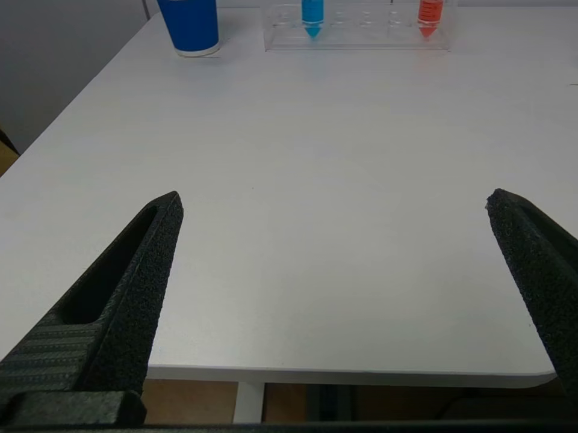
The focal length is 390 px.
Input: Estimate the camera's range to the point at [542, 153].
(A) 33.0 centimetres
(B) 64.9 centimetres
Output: (A) 33.0 centimetres
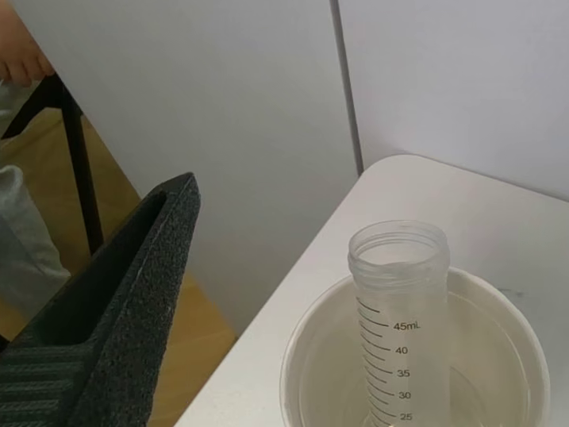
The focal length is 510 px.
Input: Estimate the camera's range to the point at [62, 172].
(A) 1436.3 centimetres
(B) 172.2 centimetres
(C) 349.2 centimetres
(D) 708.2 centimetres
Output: (B) 172.2 centimetres
